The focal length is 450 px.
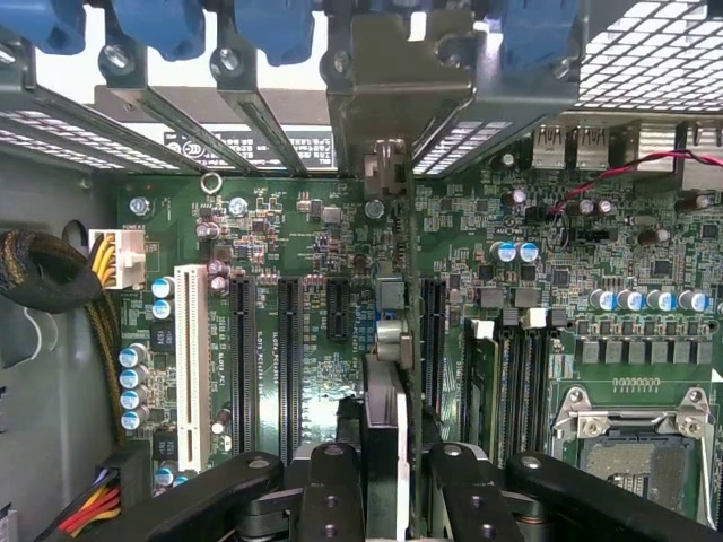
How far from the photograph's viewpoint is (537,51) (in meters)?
0.074

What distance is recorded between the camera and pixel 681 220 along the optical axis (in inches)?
7.71

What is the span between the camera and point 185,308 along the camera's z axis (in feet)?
0.595

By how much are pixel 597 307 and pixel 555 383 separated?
3.9 centimetres

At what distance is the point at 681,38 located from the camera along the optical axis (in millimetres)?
100

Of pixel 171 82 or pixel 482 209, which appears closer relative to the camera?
pixel 171 82

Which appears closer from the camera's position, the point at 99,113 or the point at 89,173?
the point at 99,113

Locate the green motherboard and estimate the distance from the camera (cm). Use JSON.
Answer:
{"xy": [633, 236], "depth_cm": 19.6}

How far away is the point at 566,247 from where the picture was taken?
19.5 cm

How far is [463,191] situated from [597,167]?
0.053 m

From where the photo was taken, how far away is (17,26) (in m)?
0.071

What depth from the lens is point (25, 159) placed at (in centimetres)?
14.4

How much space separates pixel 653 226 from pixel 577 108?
76 millimetres

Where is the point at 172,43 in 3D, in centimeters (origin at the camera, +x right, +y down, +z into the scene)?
(-3.1, -3.8, 7.3)

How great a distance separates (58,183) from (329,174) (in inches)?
4.01

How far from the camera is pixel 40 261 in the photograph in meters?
0.142

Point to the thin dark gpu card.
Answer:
(385, 401)

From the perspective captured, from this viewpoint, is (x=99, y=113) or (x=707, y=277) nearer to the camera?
(x=99, y=113)

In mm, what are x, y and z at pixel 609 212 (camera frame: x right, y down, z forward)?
(109, -28, 193)
